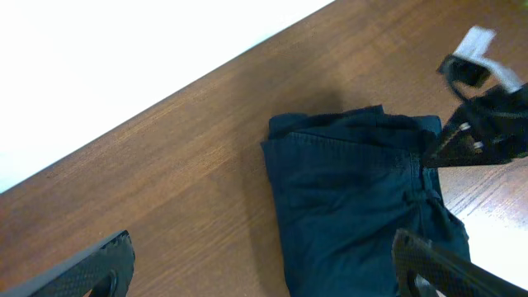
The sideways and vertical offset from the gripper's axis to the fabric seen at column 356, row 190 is 114 millimetres right and 119 millimetres down.
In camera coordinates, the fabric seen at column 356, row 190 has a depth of 330 millimetres.
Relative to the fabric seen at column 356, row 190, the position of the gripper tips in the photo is lower.
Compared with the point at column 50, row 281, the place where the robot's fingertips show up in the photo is higher.
